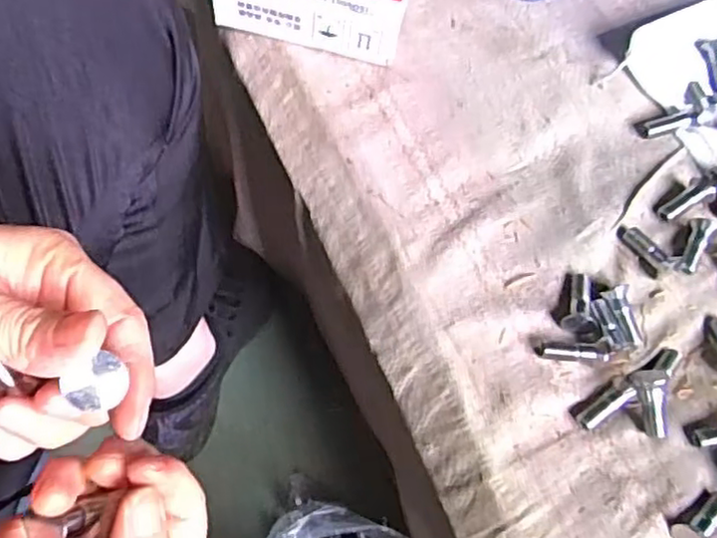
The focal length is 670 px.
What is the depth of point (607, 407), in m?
0.367
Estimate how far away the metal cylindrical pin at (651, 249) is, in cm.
41.5
